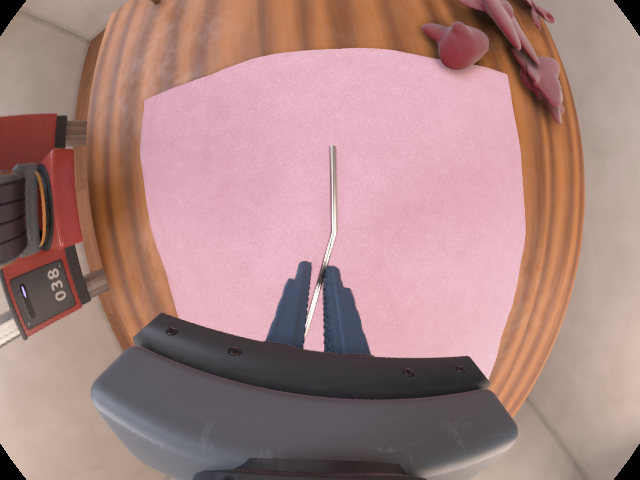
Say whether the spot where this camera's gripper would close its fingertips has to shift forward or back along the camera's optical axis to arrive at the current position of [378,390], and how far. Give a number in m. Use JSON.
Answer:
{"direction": "back", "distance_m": 0.149}

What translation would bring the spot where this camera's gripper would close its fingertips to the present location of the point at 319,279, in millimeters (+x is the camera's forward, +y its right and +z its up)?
(-5, 2, -3)

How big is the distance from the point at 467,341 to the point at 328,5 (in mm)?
624

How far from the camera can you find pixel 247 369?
0.188ft

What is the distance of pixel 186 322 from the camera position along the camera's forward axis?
0.229 ft

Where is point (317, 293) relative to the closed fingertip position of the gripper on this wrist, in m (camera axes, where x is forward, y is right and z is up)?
(-0.002, 0.000, -0.016)

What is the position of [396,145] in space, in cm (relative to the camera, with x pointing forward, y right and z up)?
(26.9, 10.0, 12.3)

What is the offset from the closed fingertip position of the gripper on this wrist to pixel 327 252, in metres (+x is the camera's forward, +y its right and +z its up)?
(-0.010, 0.009, 0.022)

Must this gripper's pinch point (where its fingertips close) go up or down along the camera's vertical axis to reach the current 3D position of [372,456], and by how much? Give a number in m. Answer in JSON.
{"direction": "down", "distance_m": 0.016}

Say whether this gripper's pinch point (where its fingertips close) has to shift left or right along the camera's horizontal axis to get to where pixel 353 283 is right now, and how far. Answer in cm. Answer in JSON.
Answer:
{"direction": "right", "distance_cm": 4.9}

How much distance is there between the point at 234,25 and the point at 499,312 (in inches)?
26.68

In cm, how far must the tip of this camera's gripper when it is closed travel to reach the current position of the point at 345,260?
10.5

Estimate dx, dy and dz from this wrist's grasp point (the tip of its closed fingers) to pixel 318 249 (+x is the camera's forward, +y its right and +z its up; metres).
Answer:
(0.096, 0.000, 0.020)

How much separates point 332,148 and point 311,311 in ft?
0.482

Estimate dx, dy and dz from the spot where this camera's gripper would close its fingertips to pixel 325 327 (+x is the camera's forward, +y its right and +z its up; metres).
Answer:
(-0.072, 0.006, -0.021)

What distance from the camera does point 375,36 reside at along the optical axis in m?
0.232

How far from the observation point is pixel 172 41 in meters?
0.225

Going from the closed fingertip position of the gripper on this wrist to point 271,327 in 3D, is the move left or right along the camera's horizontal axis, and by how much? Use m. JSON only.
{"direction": "left", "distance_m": 0.020}

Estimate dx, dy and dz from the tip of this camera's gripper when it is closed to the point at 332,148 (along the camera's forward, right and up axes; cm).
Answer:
(-2.8, 1.3, 10.8)

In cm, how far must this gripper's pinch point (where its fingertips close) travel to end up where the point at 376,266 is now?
12.7
